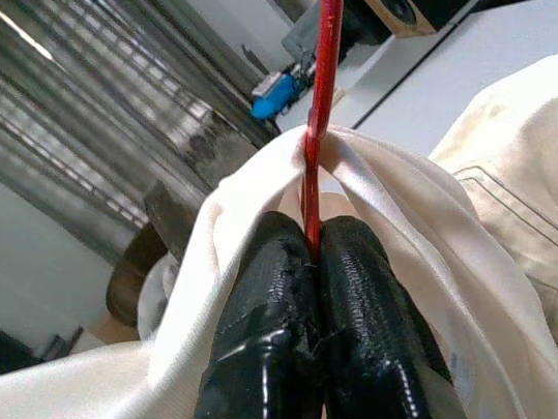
Question: How far is point (555, 177) from me, looking through this camera, in metres? Roughly is fine.
Answer: Approx. 0.20 metres

Question: What's the straight distance from point (259, 260) over to point (419, 323), in metres? Roughly is fine.
Answer: Approx. 0.03 metres

Question: What is the depth value of point (318, 410), in metres? Roughly is fine.
Answer: Approx. 0.06 metres

Question: distance from point (555, 177) to point (335, 377), in metres? Roughly is fine.
Answer: Approx. 0.19 metres

Question: Q: distance between point (215, 305) and point (318, 410), in metres? Roughly is fine.
Answer: Approx. 0.03 metres

